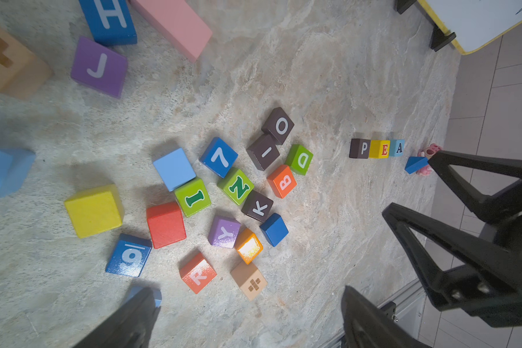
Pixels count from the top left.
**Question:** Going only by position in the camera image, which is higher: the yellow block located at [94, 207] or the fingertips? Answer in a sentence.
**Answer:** The yellow block located at [94, 207] is higher in the camera image.

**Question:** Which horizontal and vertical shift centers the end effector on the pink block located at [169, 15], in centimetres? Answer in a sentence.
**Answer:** You point straight at the pink block located at [169, 15] after moving 6.4 centimeters left and 13.1 centimeters up.

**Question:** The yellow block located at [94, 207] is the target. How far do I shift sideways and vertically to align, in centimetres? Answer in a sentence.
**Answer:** You point straight at the yellow block located at [94, 207] after moving 11.5 centimeters left and 0.8 centimeters up.

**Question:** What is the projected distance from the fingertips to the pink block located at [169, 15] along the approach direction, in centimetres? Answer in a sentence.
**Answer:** Projected onto the approach axis, the distance from the fingertips to the pink block located at [169, 15] comes to 13.6 centimeters.

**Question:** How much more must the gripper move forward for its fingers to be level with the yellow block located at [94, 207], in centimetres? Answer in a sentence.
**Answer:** Depth-wise, along the approach, the yellow block located at [94, 207] lies in front of the fingers by 6.0 centimeters.

